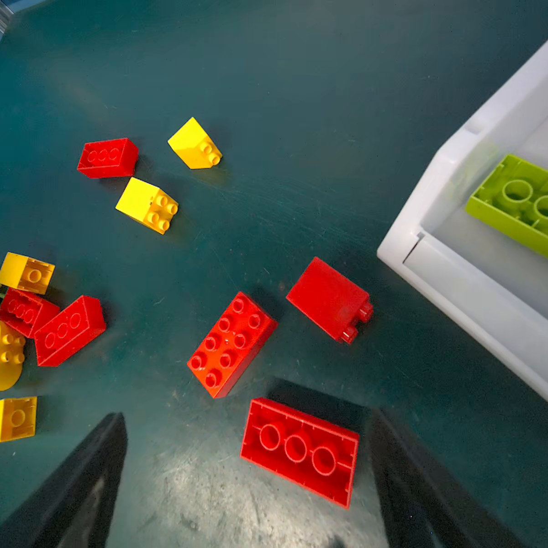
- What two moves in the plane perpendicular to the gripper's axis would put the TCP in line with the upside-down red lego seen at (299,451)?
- right by 3.9 centimeters, then down by 9.1 centimeters
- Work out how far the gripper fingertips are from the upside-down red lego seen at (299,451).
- 11.1 centimeters
